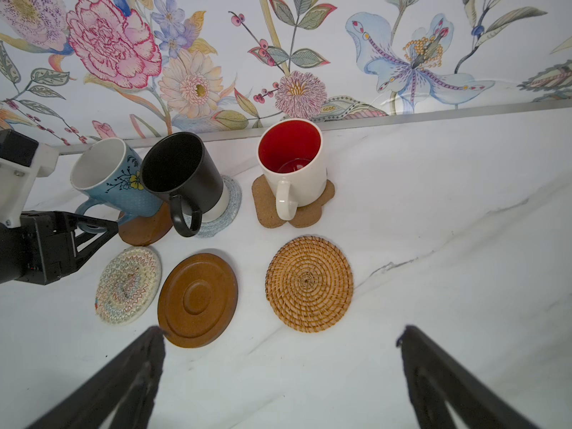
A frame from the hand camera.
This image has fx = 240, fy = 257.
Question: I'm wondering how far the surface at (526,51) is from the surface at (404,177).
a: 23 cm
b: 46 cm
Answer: a

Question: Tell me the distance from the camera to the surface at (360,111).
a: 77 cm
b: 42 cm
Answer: b

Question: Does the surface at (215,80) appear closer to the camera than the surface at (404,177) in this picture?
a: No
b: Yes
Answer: a

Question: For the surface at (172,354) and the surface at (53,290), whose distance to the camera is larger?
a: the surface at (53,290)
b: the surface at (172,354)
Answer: a

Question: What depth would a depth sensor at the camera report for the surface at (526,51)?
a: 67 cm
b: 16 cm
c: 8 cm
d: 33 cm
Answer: d

